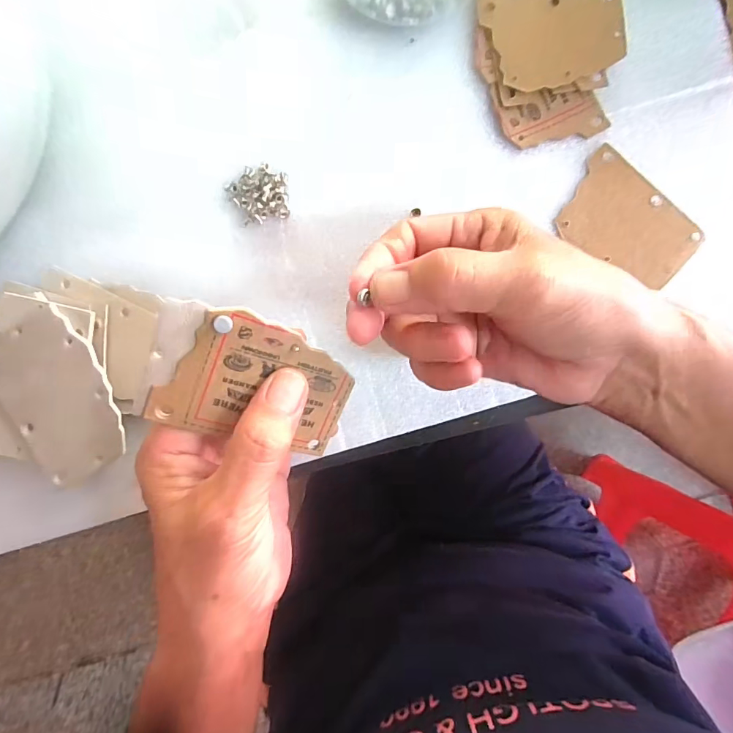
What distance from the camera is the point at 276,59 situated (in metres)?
0.246

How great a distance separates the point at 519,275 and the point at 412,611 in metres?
0.270

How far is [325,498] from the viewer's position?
0.395 metres

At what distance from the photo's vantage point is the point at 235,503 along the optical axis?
0.163m

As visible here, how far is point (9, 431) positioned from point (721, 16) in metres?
0.459

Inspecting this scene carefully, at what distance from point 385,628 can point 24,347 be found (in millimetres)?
292

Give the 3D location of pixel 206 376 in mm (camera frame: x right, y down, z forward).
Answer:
(-64, 4, 174)

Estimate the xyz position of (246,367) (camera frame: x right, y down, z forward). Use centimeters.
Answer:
(-4.9, 0.1, 17.8)

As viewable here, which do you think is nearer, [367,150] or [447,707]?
[447,707]

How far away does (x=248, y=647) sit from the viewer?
0.653ft

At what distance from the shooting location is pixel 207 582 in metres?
0.166

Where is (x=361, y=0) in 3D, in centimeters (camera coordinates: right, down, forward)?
(-0.3, -20.3, 24.9)

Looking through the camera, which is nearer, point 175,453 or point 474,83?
point 175,453

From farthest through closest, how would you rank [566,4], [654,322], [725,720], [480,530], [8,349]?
1. [725,720]
2. [480,530]
3. [566,4]
4. [8,349]
5. [654,322]

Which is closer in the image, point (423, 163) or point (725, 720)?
point (423, 163)

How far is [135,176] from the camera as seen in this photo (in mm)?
237

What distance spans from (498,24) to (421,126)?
6.6 centimetres

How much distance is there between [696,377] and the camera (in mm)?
186

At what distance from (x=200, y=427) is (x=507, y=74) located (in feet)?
0.818

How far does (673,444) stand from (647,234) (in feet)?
0.391

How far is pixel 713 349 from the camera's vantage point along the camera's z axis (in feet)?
0.592

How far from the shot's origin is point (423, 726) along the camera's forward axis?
0.221 metres

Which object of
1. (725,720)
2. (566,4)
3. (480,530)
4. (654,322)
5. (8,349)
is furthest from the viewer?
(725,720)
